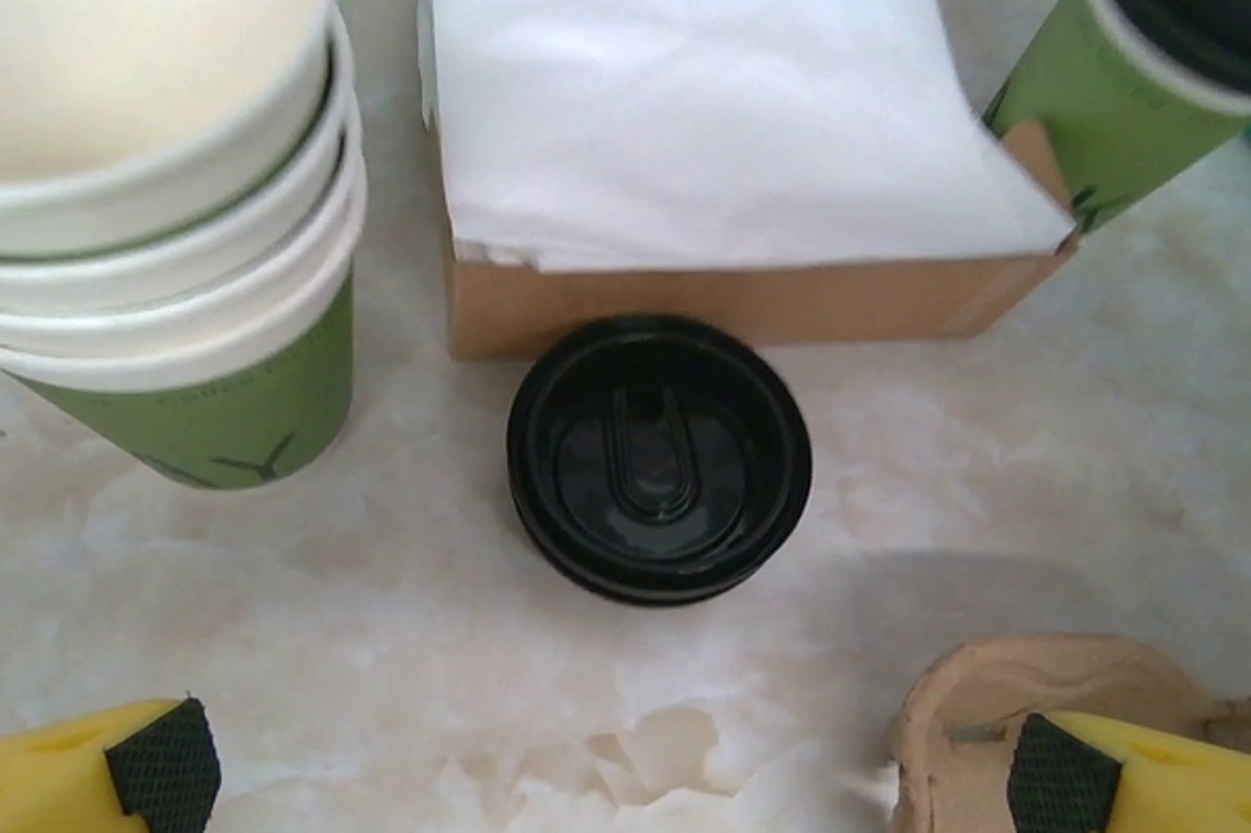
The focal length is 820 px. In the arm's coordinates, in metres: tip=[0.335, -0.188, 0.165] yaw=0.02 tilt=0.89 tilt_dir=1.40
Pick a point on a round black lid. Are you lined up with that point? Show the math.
Round black lid: at (1208, 3)
Spot straight below the gripper: (490, 781)
Offset right in the picture ≈ 0.182 m
Offset up in the picture ≈ 0.206 m
Picture right, in the arm's axes = (cos(yaw), sin(yaw)) = (cos(0.02), sin(0.02)) = (1.000, 0.020)
Picture up, in the arm's axes = (-sin(yaw), cos(yaw)) = (-0.020, 1.000)
Move = offset right × picture right + offset up × picture up = 0.182 × (1.000, 0.020) + 0.206 × (-0.020, 1.000) = (0.178, 0.210) m
New position = tip + move = (0.335, -0.188) + (0.178, 0.210) = (0.513, 0.022) m
Distance to move = √(0.178² + 0.210²) = 0.275 m
Lined up (within 0.02 m)? 0.275 ≥ 0.02, so no
